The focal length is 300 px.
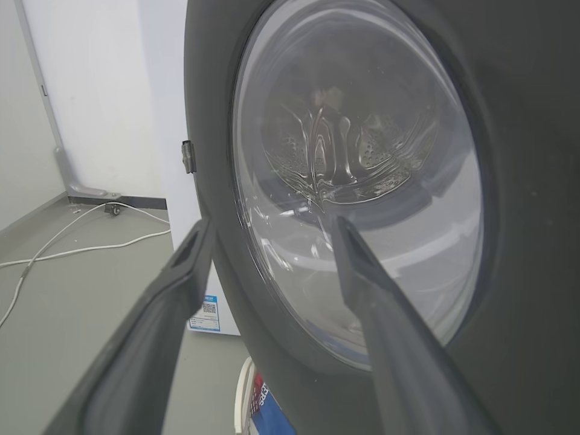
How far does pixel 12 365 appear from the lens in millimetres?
599

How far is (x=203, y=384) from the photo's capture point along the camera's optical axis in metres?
0.596

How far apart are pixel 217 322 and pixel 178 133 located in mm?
413

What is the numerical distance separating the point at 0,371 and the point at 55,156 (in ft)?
2.582

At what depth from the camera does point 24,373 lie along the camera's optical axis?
587 mm

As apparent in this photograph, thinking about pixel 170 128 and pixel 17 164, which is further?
pixel 17 164

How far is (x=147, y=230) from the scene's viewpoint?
106.6 centimetres

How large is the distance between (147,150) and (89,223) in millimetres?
359

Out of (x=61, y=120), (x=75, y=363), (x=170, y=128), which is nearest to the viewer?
(x=170, y=128)

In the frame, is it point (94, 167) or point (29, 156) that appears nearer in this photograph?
point (29, 156)

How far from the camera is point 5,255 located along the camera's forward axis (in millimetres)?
901

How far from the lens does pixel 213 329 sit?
0.656m

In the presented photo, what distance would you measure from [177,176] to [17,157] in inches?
33.70

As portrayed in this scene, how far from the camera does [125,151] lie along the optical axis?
108.0 cm

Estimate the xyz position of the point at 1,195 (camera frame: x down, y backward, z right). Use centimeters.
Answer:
(-6.9, -87.3, -91.6)

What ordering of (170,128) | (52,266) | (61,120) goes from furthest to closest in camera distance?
(61,120)
(52,266)
(170,128)

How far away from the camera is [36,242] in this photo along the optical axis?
97.0 centimetres

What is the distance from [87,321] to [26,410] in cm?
21.8

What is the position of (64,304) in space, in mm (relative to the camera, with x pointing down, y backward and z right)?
(231, -754, -597)

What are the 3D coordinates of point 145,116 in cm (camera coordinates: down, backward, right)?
(-35.3, -99.9, -50.5)

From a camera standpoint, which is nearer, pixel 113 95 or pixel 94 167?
pixel 113 95

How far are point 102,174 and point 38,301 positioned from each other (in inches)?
21.74

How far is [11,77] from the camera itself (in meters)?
0.849
